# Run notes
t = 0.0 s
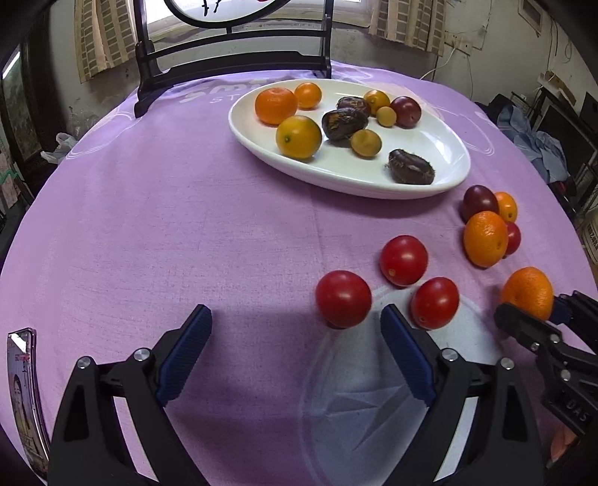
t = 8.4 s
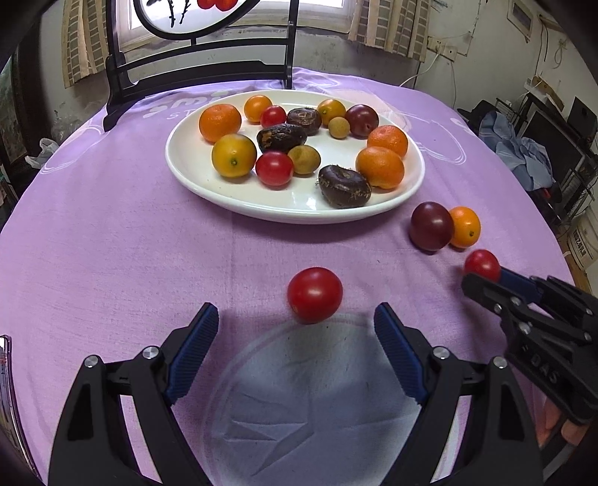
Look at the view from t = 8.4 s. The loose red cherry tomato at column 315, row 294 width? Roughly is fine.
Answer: It measures about 3cm.
